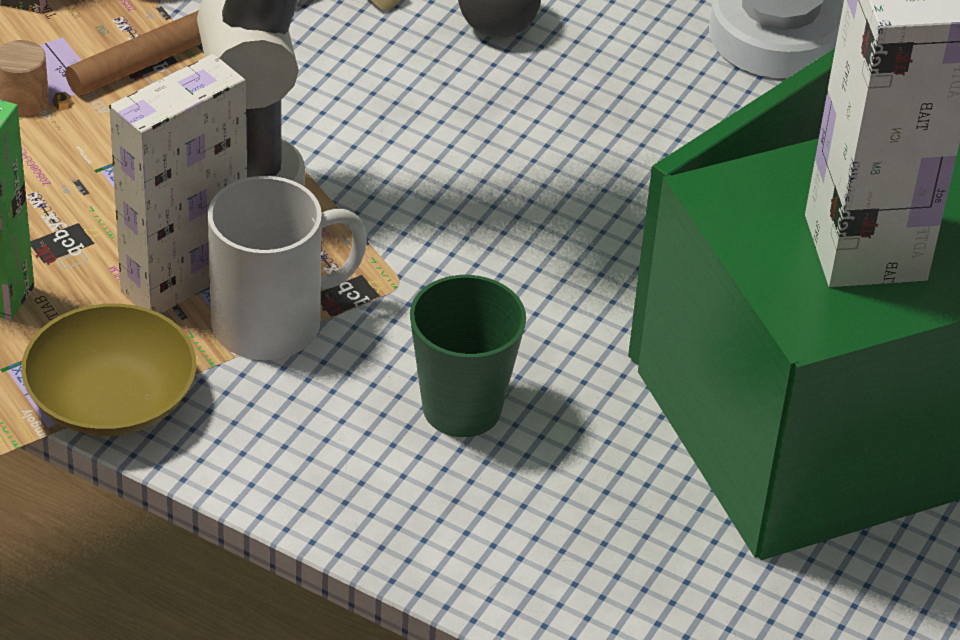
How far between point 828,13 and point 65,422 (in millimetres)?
729

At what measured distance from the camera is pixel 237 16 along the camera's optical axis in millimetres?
1894

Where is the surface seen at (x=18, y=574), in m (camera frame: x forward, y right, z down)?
(2.811, -0.478, 0.263)

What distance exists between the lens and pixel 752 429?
176.4cm

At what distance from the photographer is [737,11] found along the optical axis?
2171 millimetres

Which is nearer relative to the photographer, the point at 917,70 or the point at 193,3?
the point at 917,70

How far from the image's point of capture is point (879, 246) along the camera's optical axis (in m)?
1.71

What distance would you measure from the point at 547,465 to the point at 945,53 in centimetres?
43.1

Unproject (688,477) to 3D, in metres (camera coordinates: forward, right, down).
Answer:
(1.862, 0.143, 0.108)

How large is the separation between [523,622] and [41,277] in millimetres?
461

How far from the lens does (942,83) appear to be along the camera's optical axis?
162.0 centimetres

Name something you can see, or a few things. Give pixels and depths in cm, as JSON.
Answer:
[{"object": "nut", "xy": [62, 100], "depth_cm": 210.6}, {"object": "mug", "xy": [275, 283], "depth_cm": 186.8}]

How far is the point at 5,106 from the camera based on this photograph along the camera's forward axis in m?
1.83

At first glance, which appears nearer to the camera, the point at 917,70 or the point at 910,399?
the point at 917,70

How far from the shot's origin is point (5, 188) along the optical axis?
185.8cm

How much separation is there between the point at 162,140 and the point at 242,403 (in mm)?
194

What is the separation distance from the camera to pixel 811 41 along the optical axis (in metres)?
2.15

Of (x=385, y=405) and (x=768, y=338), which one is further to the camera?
(x=385, y=405)
